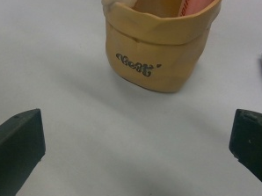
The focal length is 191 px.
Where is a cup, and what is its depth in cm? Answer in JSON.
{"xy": [156, 47], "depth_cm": 12.3}
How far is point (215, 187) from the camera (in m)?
0.128
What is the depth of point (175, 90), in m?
0.162
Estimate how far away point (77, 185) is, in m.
0.140
